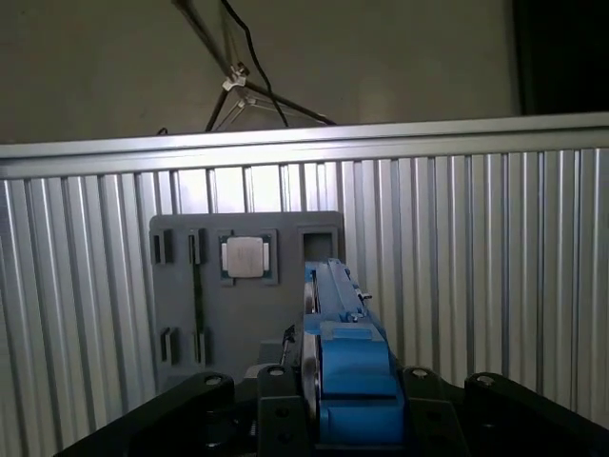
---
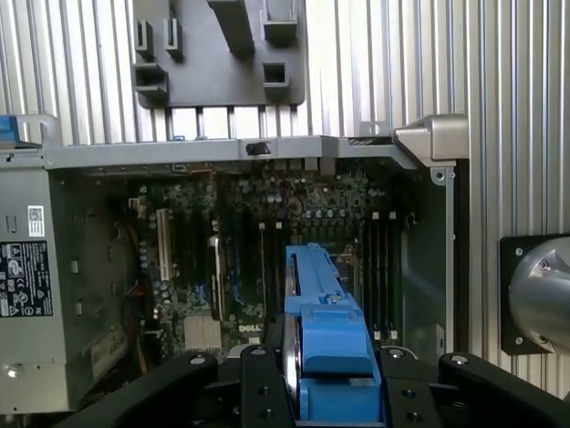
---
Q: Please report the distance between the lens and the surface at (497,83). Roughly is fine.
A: 45 cm
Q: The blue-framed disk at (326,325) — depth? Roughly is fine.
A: 11 cm
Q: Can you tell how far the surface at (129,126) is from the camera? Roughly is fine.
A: 45 cm
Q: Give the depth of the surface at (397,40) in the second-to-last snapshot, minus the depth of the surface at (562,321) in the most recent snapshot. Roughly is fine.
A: 76 cm
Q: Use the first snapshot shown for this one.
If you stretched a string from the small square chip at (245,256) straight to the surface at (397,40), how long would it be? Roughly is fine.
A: 105 cm
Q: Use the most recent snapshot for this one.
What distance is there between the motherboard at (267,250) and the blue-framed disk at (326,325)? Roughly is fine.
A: 33 cm
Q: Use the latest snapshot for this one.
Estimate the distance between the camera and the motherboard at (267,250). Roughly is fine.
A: 45 cm
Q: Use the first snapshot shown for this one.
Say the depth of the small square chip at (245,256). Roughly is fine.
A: 39 cm
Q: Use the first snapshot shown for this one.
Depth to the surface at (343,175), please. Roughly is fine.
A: 41 cm
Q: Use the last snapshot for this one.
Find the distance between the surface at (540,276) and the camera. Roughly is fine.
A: 44 cm
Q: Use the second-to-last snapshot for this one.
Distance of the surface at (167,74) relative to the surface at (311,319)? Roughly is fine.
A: 122 cm
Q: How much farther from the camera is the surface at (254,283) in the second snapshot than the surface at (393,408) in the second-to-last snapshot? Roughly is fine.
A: 35 cm
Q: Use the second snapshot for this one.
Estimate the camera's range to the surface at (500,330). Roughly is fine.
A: 48 cm
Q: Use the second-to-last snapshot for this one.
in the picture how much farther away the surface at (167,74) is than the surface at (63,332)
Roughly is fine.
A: 74 cm
